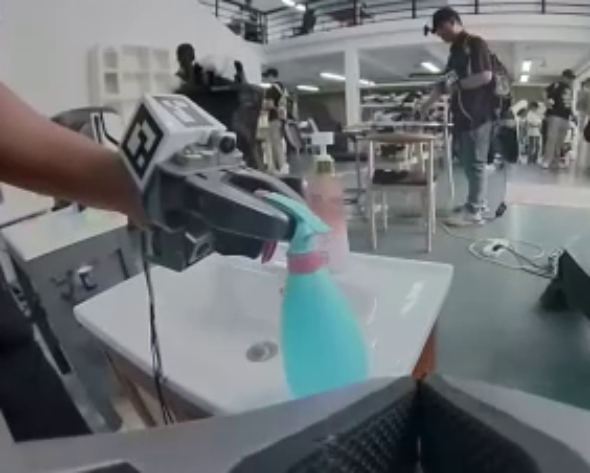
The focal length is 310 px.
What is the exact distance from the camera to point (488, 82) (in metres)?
1.630

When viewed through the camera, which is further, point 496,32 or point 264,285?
point 496,32

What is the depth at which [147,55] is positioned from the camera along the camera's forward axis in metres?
3.961

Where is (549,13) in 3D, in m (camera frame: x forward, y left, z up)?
(3.668, -4.250, 4.190)

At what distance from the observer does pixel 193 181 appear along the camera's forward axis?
0.958ft

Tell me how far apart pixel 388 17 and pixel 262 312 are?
301.89 inches

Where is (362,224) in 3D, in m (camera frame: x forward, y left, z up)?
(2.447, -0.520, 0.088)

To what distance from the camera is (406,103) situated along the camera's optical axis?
244.77 inches

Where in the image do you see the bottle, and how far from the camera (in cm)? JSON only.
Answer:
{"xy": [312, 314], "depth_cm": 27.5}

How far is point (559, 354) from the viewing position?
0.804 m

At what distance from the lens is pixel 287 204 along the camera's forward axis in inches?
11.38

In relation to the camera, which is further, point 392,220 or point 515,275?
point 392,220

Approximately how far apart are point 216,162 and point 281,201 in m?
0.099

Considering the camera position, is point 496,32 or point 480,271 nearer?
point 480,271

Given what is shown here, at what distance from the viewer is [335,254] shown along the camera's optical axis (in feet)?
2.008

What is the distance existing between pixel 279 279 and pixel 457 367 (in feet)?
2.357

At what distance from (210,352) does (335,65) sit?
7.715m

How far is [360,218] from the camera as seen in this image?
2.616m
